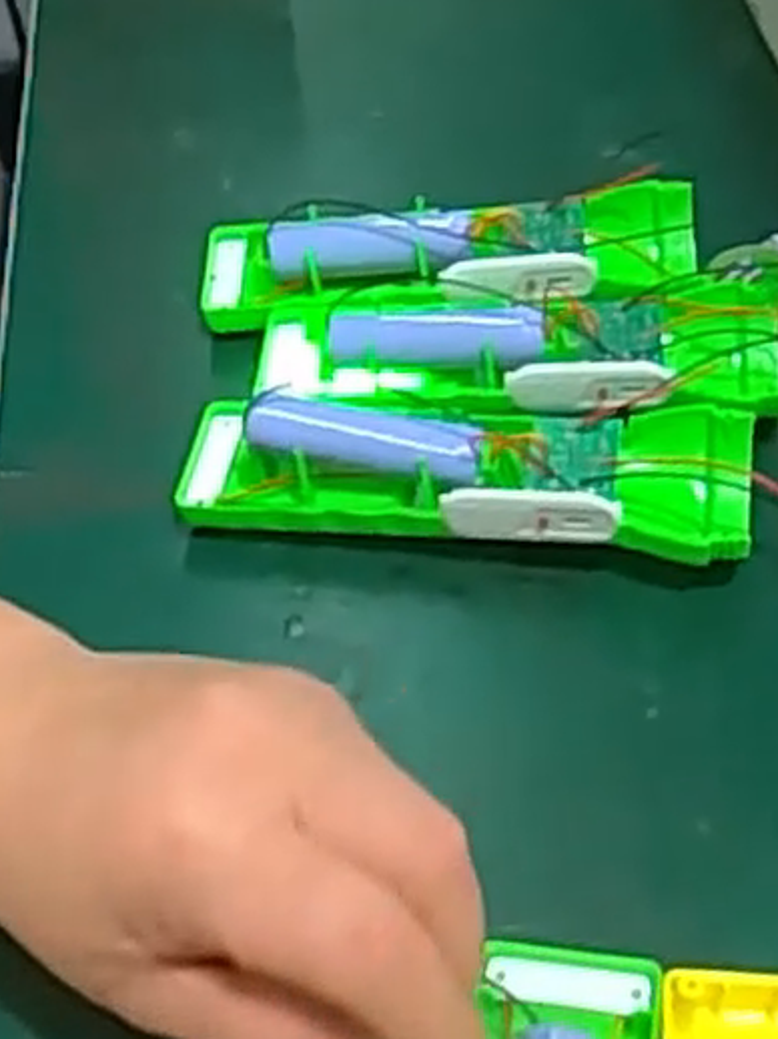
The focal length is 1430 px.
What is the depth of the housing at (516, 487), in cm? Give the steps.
Edge pixels: (181, 469), (751, 488)
True size ≈ 16.5 cm
Apparent size = √((751 − 181)² + (488 − 469)²) = 570 px
Depth = focal length × true size / apparent size = 1430 × 16.5 / 570 = 41.4 cm
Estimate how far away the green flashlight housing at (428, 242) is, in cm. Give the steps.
Edge pixels: (202, 277), (693, 220)
True size ≈ 16.4 cm
Apparent size = √((693 − 202)² + (277 − 220)²) = 494 px
Depth = focal length × true size / apparent size = 1430 × 16.4 / 494 = 47.5 cm
